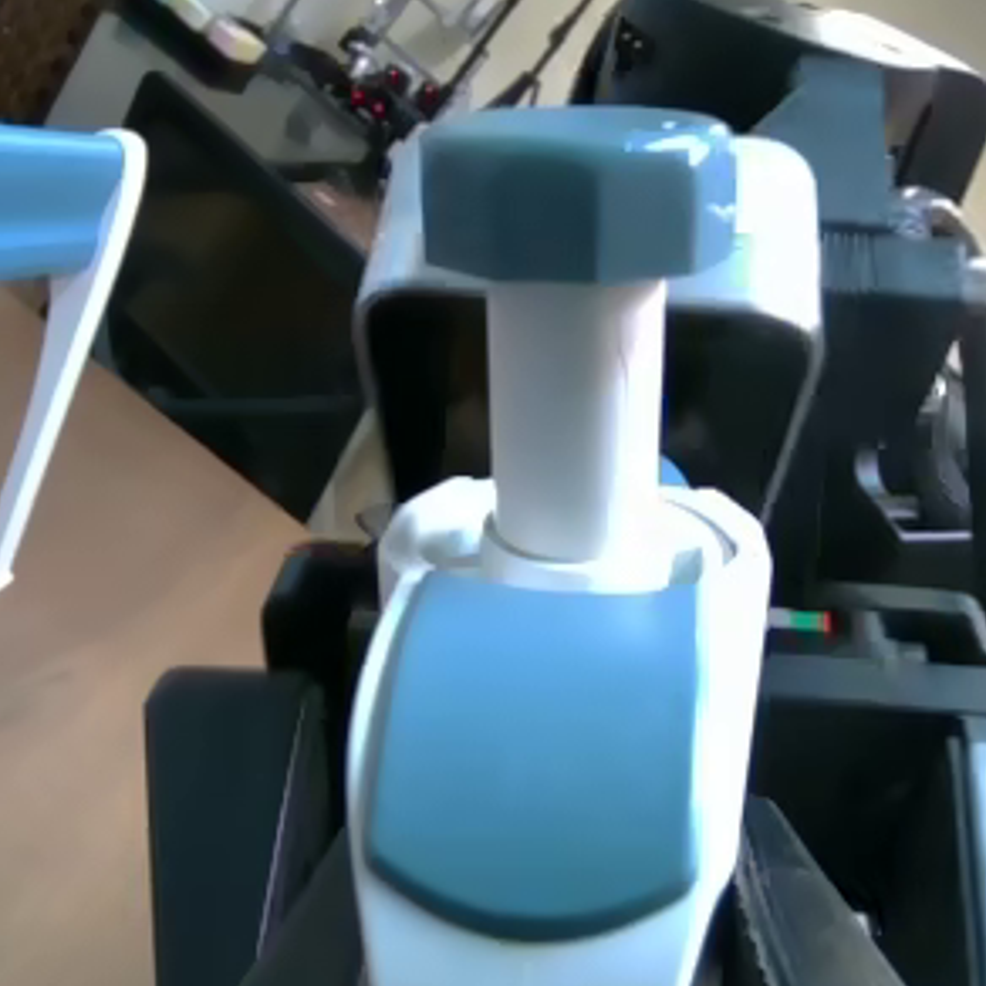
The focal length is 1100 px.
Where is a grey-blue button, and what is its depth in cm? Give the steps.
Pixel: (535, 720)
Edge pixels: (527, 940), (543, 593)
Apparent size = √((543 − 527)² + (940 − 593)²) = 347 px
Actual size ≈ 2.1 cm
Depth = focal length × actual size / apparent size = 1100 × 2.1 / 347 = 6.7 cm
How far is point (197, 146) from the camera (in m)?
1.207
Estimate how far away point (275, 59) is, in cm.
241.1
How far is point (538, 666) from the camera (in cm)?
7.0
